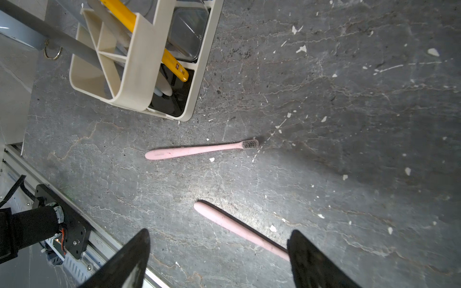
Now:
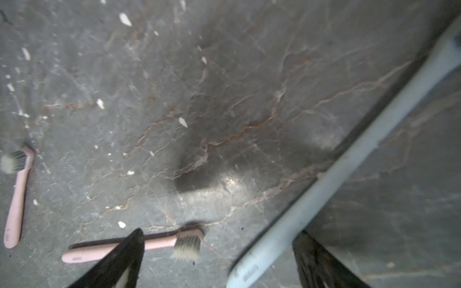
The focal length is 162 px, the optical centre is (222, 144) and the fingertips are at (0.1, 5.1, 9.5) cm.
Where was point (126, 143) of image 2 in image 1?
[338, 204]
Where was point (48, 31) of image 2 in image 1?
[354, 129]
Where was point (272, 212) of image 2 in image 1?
out of view
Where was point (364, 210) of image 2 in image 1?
out of view
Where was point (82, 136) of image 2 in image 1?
[309, 174]
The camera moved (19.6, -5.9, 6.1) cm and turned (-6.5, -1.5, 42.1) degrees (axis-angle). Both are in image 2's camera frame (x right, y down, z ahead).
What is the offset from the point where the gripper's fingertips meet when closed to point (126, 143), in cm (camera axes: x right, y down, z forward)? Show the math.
Match in image 1: (338, 204)
Lens distortion: small
Corrected for the turn = (338, 204) rotated by (6.5, 1.5, -42.1) degrees = (348, 92)
Parallax in x = 348 - 126 = 222 px
Pixels from centre = 348 - 222 = 126 px
Depth = (focal length * move right - pixels from centre * move ahead) / parallax = (162 * 19.6 - 126 * 6.1) / 222 = (3175.2 - 768.6) / 222 = 2406.6 / 222 = 10.8 cm
Right of the camera = (x - centre x) * depth / focal length = (126 - 222) * 10.8 / 162 = -6.4 cm
Down from the camera = (y - centre y) * depth / focal length = (143 - 144) * 10.8 / 162 = -0.1 cm
From the fingertips = (right, down, depth) - fingertips = (-6.4, -0.1, 10.8) - (0.1, 5.1, 9.5) = (-6.5, -5.2, 1.3) cm
Would closing now pinch that exact spot? no
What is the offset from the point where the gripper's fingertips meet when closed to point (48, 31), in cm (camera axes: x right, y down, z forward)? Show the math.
Match in image 1: (354, 129)
Lens distortion: small
Corrected for the turn = (354, 129) rotated by (6.5, 1.5, -42.1) degrees = (313, 18)
Parallax in x = 313 - 48 = 265 px
Pixels from centre = 313 - 222 = 91 px
Depth = (focal length * move right - pixels from centre * move ahead) / parallax = (162 * 19.6 - 91 * 6.1) / 265 = (3175.2 - 555.1) / 265 = 2620.1 / 265 = 9.9 cm
Right of the camera ≈ -10.6 cm
Down from the camera ≈ -6.5 cm
From the fingertips = (right, down, depth) - fingertips = (-10.6, -6.5, 9.9) - (0.1, 5.1, 9.5) = (-10.7, -11.6, 0.4) cm
Would closing now pinch that exact spot? no
